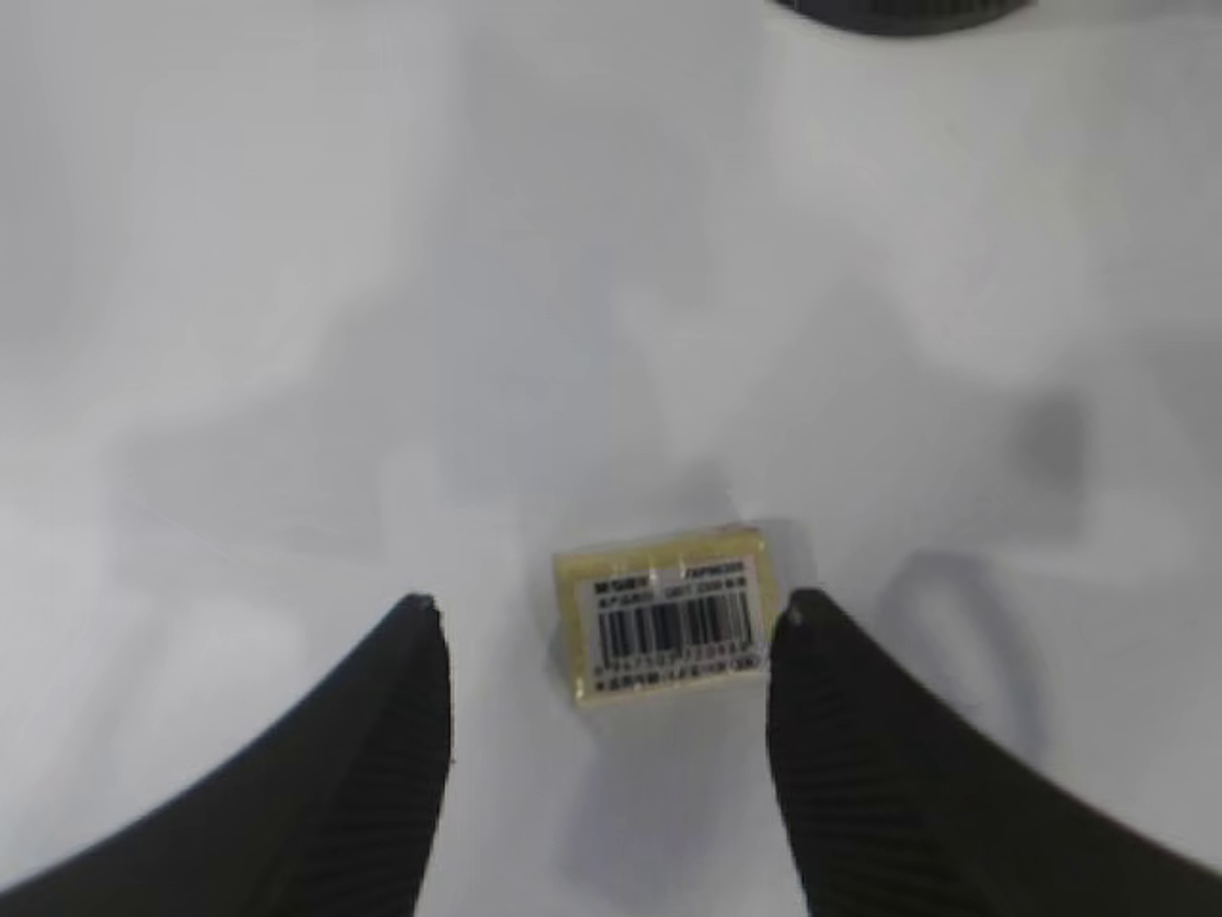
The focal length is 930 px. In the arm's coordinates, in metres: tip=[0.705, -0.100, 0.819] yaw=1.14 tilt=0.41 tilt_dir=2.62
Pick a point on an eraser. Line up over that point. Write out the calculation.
Eraser: pixel (669, 612)
Going straight down, the gripper lands at: (598, 590)
Offset right in the image: about 0.010 m
Offset up in the image: about -0.003 m
Image right, in the arm's axes = (cos(yaw), sin(yaw)) = (cos(1.14), sin(1.14)) = (0.418, 0.909)
Image up, in the arm's axes = (-sin(yaw), cos(yaw)) = (-0.909, 0.418)
Move = offset right * image right + offset up * image up = 0.010 * (0.418, 0.909) + (-0.003) * (-0.909, 0.418) = (0.007, 0.008) m
Goal = tip + move = (0.705, -0.100) + (0.007, 0.008) = (0.712, -0.092) m
Distance to move = sqrt(0.007^2 + 0.008^2) = 0.011 m
Lined up before the move (within 0.02 m)? 0.011 < 0.02, so yes
